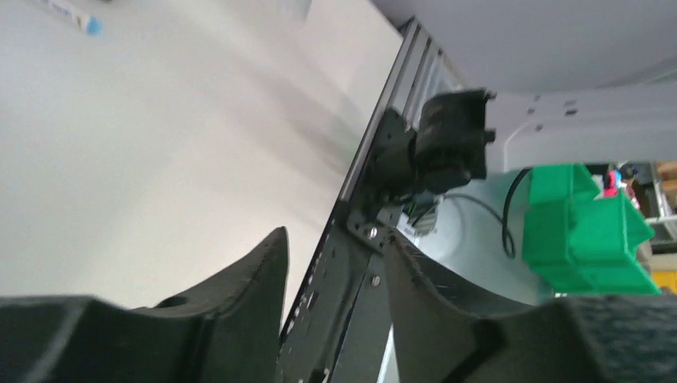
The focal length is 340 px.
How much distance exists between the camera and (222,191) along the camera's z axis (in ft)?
1.006

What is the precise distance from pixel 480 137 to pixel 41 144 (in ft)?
1.103

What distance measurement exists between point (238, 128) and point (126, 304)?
6.94 inches

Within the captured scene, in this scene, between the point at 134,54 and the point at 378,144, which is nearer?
the point at 134,54

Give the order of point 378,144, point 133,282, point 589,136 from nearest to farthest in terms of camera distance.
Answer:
point 133,282, point 589,136, point 378,144

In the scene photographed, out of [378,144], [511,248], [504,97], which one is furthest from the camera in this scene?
[511,248]

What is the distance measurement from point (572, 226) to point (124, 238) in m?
0.627

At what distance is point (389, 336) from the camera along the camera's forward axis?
380 millimetres

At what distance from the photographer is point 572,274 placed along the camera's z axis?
0.575m

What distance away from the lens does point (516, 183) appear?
2.135 feet

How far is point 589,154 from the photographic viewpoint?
0.284 m

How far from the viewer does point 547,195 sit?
63.9 centimetres

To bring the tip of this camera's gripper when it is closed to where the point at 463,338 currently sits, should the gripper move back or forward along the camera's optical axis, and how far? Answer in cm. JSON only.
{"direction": "back", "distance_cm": 9.6}

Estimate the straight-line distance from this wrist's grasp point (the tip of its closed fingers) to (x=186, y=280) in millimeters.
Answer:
179

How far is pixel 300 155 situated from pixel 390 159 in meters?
0.103

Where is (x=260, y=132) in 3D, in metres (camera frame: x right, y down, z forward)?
(-0.080, -0.061, 0.345)

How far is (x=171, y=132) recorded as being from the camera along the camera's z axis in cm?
29.1

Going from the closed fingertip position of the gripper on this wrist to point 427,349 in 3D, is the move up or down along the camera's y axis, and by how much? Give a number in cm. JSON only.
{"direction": "down", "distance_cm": 1.7}

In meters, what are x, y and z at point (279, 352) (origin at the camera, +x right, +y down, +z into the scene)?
(-0.053, 0.141, 0.302)

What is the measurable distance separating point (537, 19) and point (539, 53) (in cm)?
5.9

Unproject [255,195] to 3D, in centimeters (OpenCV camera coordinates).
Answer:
(-8.0, 0.2, 32.7)

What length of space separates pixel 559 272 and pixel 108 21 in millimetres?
702

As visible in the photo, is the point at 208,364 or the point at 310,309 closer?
the point at 208,364

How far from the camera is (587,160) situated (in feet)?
0.949

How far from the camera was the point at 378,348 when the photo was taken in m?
0.367

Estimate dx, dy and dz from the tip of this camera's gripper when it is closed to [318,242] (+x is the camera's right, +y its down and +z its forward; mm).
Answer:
(-21, 35, 209)

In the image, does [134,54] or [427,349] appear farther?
[134,54]
